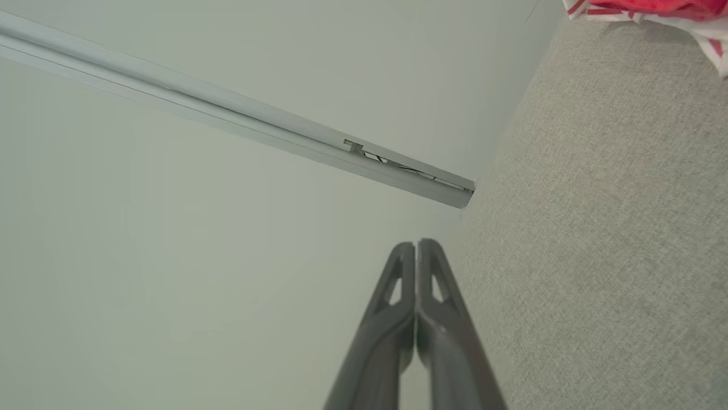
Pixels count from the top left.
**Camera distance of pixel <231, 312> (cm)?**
87.5 centimeters

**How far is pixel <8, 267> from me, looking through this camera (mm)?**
837 millimeters

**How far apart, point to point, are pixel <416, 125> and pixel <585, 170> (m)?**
0.491 meters

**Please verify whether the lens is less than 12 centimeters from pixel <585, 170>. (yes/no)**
No

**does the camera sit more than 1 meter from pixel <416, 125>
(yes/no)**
No

